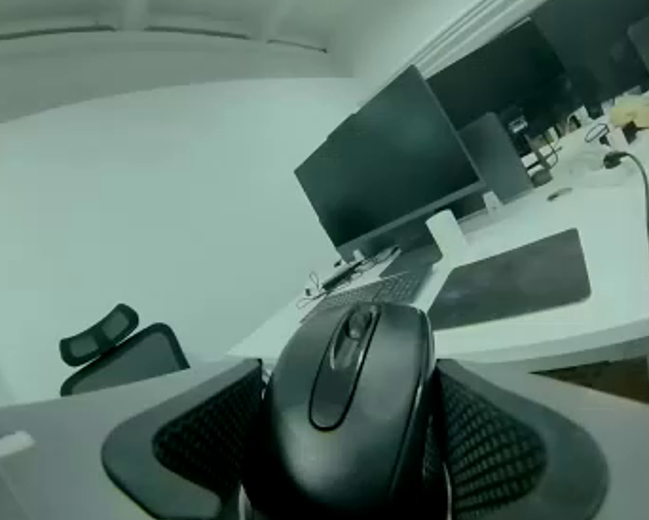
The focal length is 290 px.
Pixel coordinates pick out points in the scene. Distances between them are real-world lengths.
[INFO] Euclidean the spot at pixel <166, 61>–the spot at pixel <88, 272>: 197.3 centimeters.
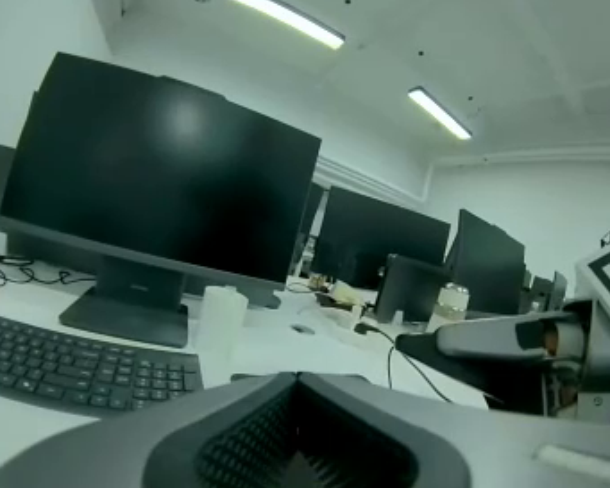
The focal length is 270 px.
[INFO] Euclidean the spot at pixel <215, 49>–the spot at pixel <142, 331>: 390.4 centimeters.
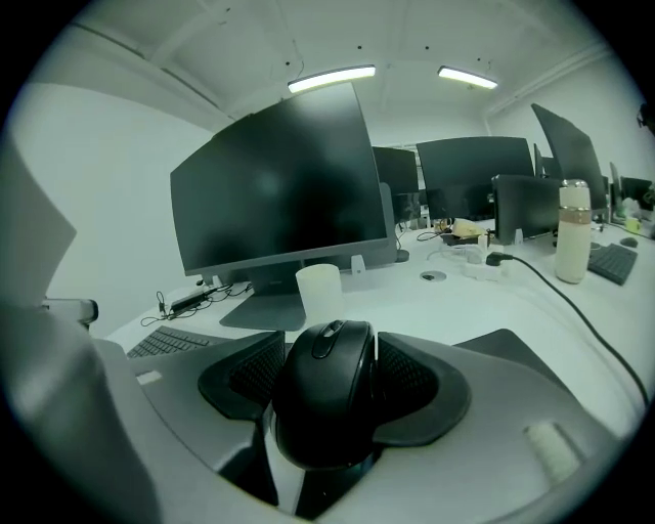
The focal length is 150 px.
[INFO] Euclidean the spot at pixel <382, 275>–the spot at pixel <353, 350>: 36.3 centimeters.
